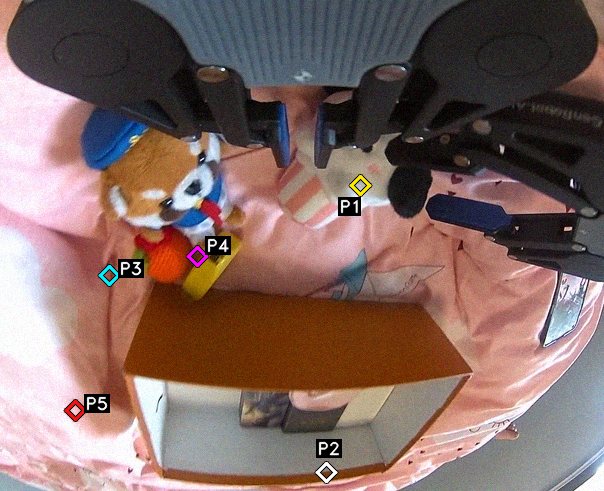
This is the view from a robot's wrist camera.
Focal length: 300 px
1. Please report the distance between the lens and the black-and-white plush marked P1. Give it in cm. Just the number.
18.4
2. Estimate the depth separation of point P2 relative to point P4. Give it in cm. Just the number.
7.6
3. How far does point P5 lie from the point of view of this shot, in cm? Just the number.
21.9
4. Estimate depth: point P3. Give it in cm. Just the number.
22.9
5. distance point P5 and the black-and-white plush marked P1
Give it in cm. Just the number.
35.4
